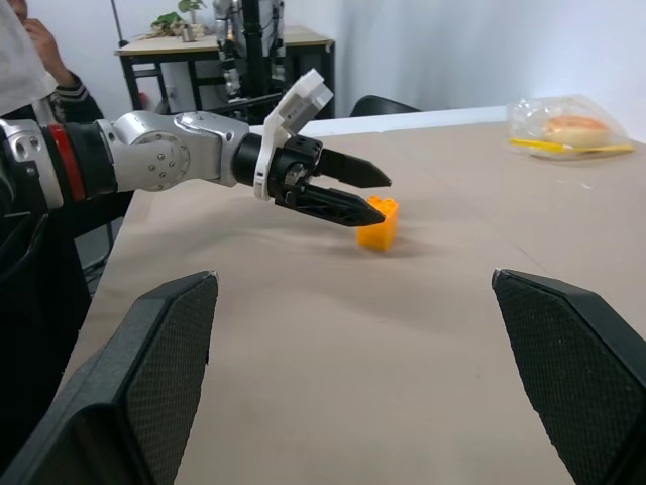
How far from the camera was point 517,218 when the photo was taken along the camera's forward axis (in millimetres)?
414

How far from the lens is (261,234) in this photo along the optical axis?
0.396 metres

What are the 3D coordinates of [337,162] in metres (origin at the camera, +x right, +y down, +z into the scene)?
(0.018, -0.077, 0.383)

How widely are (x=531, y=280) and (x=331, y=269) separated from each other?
264mm

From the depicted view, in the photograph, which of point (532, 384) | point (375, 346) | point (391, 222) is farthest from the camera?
point (391, 222)

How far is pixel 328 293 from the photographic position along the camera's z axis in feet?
1.052

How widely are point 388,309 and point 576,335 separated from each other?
0.233 m

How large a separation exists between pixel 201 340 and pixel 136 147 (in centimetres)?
27.1

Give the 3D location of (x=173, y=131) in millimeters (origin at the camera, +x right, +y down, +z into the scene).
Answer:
(-119, -91, 326)

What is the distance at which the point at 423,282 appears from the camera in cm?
32.8

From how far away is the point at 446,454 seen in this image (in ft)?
0.643

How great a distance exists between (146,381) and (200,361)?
0.079ft

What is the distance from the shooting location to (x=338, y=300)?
1.026 ft

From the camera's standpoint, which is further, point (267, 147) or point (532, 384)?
point (267, 147)

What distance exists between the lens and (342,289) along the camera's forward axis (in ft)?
1.063

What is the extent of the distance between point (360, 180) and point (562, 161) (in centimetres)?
34.6

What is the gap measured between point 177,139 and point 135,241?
12.4cm

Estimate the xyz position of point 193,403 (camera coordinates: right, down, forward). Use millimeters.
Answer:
(-26, 33, 82)

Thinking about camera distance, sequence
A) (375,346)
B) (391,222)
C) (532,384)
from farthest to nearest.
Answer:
(391,222), (375,346), (532,384)

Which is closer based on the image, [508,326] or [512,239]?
[508,326]

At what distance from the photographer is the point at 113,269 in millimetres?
355

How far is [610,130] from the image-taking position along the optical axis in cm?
61.3

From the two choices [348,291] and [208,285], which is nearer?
[208,285]
